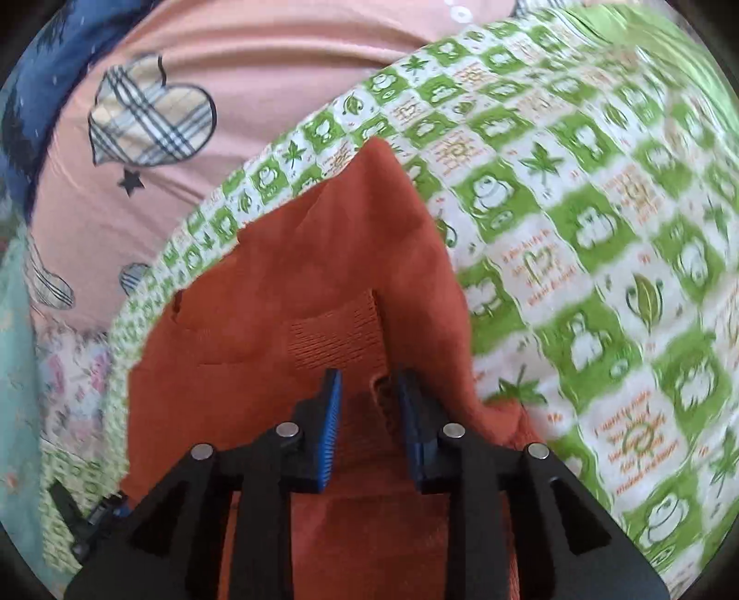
**Question:** Tell me how far into the scene the surface at 261,485 sits, measured from the camera. I need it in centimeters. Just the number.
**Answer:** 5.6

**Question:** Which is closest to the camera between the surface at 202,420 and the surface at 547,221?
**Answer:** surface at 547,221

**Question:** need distance the surface at 202,420 to the surface at 294,80
I need it in centimeters. Just the number.
**Answer:** 35.3

**Question:** Which one is more in the foreground, the surface at 480,118 or the surface at 429,243?
**Answer:** surface at 429,243

